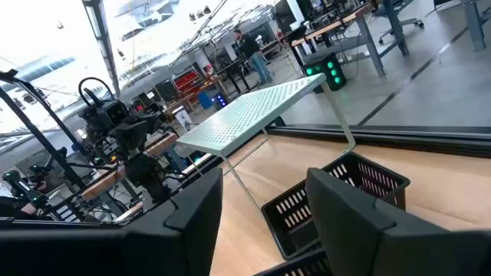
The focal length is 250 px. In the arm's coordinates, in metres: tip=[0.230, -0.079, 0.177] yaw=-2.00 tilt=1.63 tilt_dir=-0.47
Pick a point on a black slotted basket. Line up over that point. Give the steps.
Black slotted basket: at (287, 214)
Where the gripper would land: below the picture
Offset right in the picture ≈ -0.038 m
Offset up in the picture ≈ 0.211 m
Picture right, in the arm's axes = (cos(yaw), sin(yaw)) = (cos(-2.00), sin(-2.00)) = (-0.416, -0.909)
Picture up, in the arm's axes = (-sin(yaw), cos(yaw)) = (0.909, -0.416)
Move = offset right × picture right + offset up × picture up = -0.038 × (-0.416, -0.909) + 0.211 × (0.909, -0.416) = (0.208, -0.053) m
Target = tip + move = (0.230, -0.079) + (0.208, -0.053) = (0.438, -0.132) m
Distance to move = √(0.208² + (-0.053)²) = 0.215 m
Lined up before moving (within 0.02 m)? 0.215 ≥ 0.02, so no
